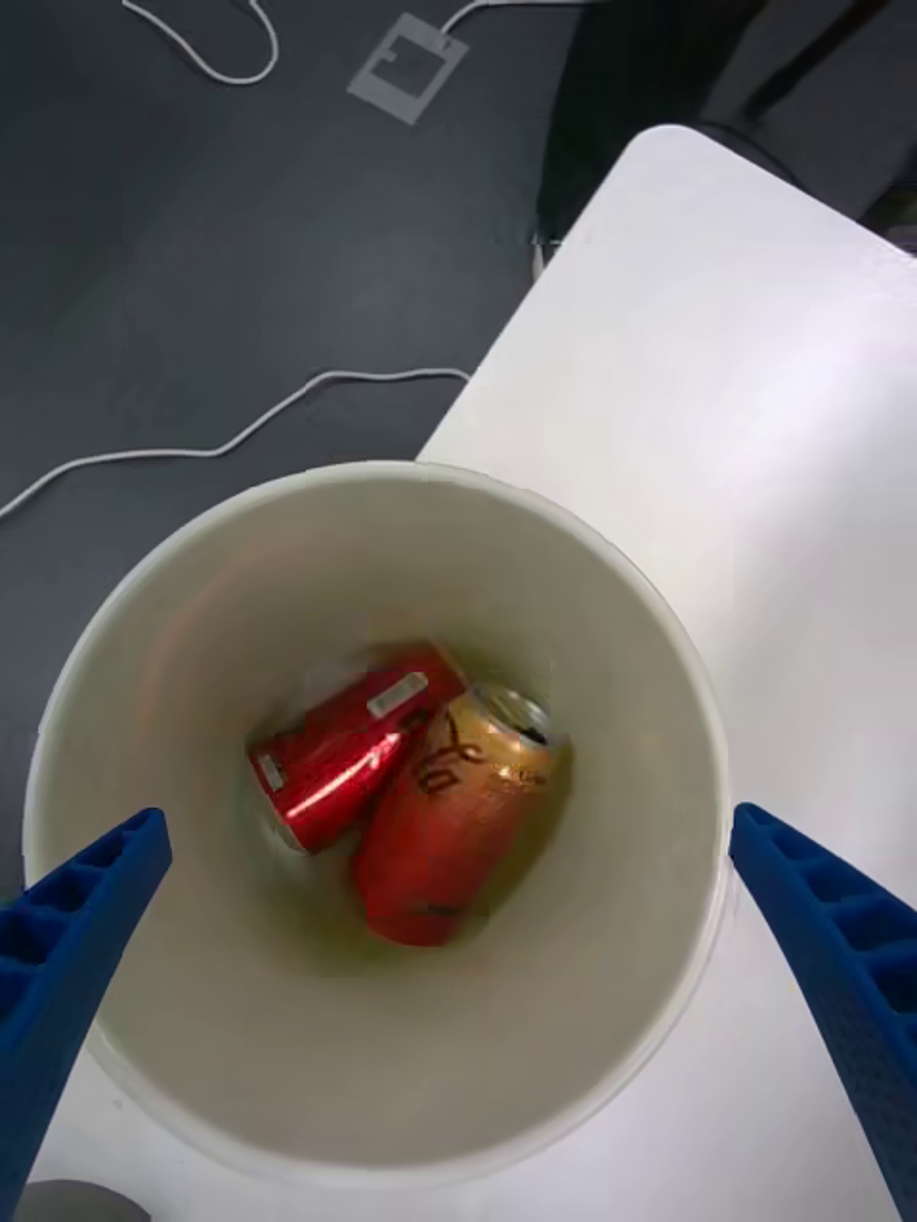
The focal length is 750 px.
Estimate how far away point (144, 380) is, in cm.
132.6
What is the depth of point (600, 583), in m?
0.248
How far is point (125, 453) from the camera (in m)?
1.293
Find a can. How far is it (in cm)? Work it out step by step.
Position in the image: (467, 795)
Edges: (376, 933), (524, 699)
Apparent size = √((524 - 376)² + (933 - 699)²) = 277 px
Actual size ≈ 13.6 cm
Distance = focal length · actual size / apparent size = 750 · 13.6 / 277 = 36.8 cm
